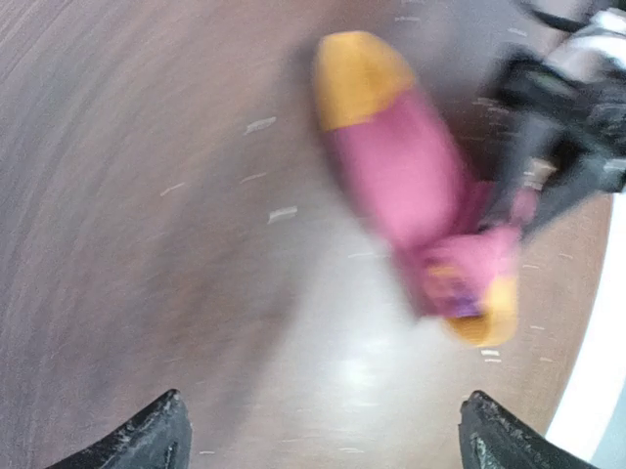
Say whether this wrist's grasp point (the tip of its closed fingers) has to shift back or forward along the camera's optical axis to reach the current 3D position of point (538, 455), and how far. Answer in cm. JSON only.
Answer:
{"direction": "back", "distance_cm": 4.1}

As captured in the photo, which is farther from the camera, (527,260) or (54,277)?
(527,260)

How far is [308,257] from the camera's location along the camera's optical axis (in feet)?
0.54

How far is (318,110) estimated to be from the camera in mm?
168

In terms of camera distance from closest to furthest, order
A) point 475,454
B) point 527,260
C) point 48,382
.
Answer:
point 475,454 → point 48,382 → point 527,260

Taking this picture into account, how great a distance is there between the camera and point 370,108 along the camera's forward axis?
0.523ft

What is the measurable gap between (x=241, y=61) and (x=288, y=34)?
0.03 metres

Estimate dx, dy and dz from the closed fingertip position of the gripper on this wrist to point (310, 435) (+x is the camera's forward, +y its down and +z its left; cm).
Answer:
(6.9, 5.3, 0.7)

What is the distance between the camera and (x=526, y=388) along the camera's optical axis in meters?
0.21

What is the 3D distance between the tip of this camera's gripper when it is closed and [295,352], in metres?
0.07

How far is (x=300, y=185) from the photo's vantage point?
0.17 metres

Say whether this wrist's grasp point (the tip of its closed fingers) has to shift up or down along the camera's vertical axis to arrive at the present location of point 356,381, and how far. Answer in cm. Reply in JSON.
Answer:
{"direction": "down", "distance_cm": 2.2}

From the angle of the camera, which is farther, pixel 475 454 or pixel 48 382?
pixel 48 382

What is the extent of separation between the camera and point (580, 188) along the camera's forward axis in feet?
0.41

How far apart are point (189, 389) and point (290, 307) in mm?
68

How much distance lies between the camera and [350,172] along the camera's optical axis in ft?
0.55

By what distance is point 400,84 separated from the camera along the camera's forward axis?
6.29 inches

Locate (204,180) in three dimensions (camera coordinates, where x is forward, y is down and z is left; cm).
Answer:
(15.2, -3.1, 5.7)

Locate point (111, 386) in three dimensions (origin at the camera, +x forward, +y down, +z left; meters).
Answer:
(0.136, 0.074, 0.109)

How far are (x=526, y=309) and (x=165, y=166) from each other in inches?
9.78

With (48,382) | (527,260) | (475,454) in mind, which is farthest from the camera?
(527,260)

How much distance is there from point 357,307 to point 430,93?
0.14m

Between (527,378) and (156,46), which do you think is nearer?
(156,46)

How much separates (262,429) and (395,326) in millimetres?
93

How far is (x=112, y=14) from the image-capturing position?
5.39 inches

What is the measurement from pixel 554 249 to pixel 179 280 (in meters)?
0.26

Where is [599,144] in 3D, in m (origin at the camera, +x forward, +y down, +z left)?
(0.117, -0.049, -0.137)
